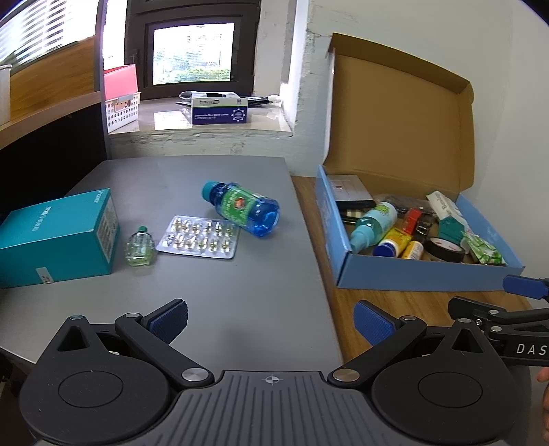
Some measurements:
The camera sees the spot at (158, 83) at a depth of 1135 millimetres.
The camera sees the spot at (216, 201) at a depth of 286 millimetres.
The camera sees the spot at (392, 350) at a depth of 69 millimetres.
The camera sees the spot at (485, 244) at a depth of 318 millimetres.
The camera sees the spot at (254, 68) at a depth of 1101 millimetres.
The camera sees the spot at (111, 186) at a depth of 361 millimetres.
The spot at (216, 201) and the spot at (254, 68) are 1156 millimetres apart.
